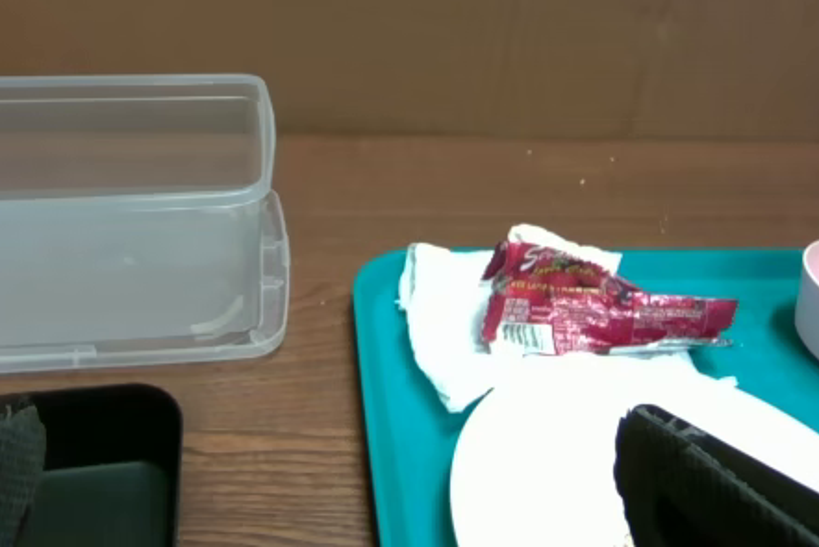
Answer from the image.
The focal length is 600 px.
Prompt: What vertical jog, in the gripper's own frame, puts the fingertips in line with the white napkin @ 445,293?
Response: down 13.0 centimeters

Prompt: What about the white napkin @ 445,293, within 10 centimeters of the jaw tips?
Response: nope

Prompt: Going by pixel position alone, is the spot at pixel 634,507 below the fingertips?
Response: yep

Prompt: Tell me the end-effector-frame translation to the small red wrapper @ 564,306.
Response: right 13.0 centimeters, down 12.4 centimeters, forward 21.2 centimeters

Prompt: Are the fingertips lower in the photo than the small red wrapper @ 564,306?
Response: yep

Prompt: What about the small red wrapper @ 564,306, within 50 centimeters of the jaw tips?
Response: yep

